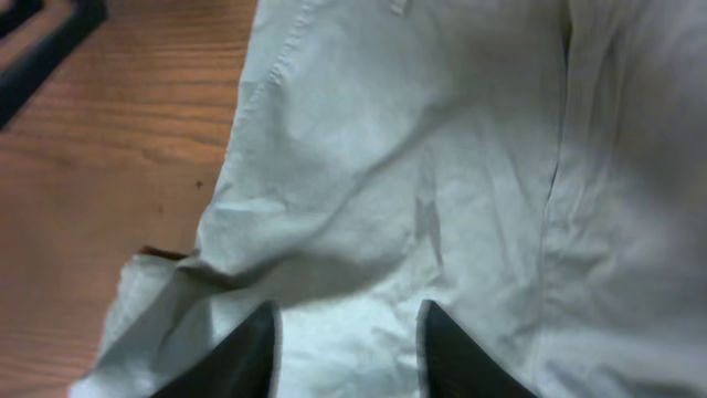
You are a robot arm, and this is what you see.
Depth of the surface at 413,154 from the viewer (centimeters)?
24 centimeters
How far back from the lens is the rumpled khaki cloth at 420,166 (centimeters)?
24 centimeters
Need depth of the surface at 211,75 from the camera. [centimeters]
28 centimeters
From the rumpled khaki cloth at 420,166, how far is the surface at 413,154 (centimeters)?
1 centimeter
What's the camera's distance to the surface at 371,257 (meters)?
0.24 meters
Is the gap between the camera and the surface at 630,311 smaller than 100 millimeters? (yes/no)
no
